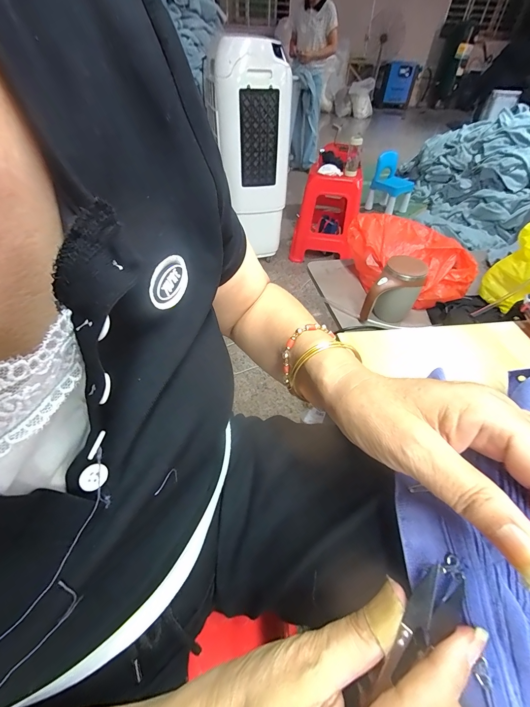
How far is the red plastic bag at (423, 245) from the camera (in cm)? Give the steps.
Edge pixels: (347, 232), (474, 280)
Actual size ≈ 35.9 cm
Apparent size = √((474 − 347)² + (280 − 232)²) = 136 px
Focal length ≈ 300 px
Depth = focal length × actual size / apparent size = 300 × 35.9 / 136 = 79.2 cm
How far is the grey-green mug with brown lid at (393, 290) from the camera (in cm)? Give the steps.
Edge pixels: (412, 257), (379, 321)
Actual size ≈ 16.3 cm
Apparent size = √((412 − 379)² + (321 − 257)²) = 72 px
Depth = focal length × actual size / apparent size = 300 × 16.3 / 72 = 67.9 cm
